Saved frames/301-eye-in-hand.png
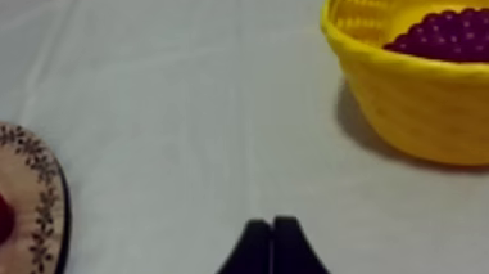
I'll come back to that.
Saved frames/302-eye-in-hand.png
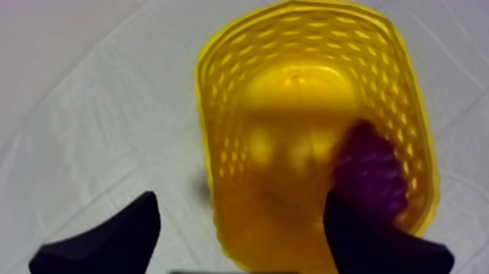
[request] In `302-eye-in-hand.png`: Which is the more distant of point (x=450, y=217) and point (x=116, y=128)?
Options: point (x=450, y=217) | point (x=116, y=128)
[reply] point (x=116, y=128)
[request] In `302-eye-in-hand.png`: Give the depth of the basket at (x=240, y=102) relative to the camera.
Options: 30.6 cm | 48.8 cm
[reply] 30.6 cm
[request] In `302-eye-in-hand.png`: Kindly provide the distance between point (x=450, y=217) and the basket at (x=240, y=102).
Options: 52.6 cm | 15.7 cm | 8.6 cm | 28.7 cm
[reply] 28.7 cm
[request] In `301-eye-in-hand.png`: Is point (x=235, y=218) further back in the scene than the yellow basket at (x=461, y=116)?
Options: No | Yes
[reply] Yes
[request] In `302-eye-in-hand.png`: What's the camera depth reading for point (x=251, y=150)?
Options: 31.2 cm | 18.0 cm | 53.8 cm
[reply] 31.2 cm
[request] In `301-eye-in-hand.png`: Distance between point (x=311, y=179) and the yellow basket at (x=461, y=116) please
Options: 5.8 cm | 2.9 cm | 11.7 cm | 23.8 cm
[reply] 11.7 cm
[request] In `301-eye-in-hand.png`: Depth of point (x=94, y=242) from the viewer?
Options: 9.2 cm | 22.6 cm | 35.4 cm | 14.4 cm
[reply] 35.4 cm
